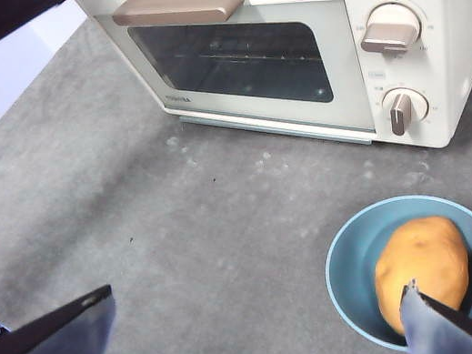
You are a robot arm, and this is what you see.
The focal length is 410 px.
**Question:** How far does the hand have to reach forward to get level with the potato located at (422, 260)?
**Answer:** Approx. 14.3 cm

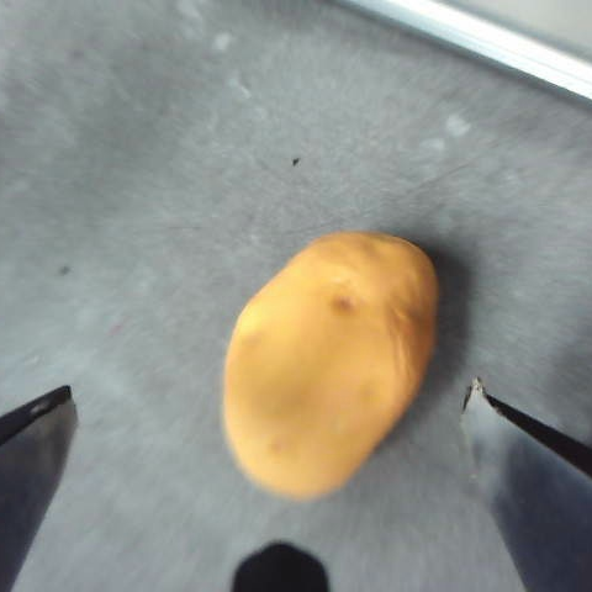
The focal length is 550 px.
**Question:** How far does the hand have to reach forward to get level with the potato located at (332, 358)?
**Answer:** Approx. 3.4 cm

